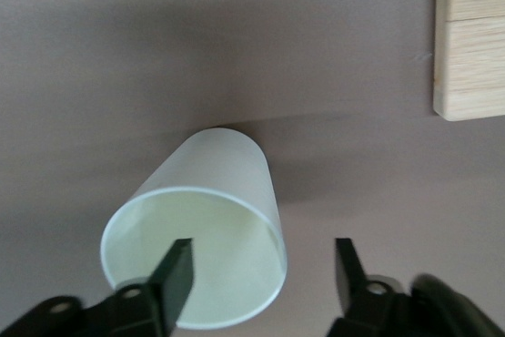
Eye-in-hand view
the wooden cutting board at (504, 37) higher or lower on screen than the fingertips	Higher
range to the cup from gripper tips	4.8 cm
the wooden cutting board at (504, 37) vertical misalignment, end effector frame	Up: 10.1 cm
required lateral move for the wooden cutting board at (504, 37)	Right
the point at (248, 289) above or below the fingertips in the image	Below
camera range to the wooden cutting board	17.8 cm
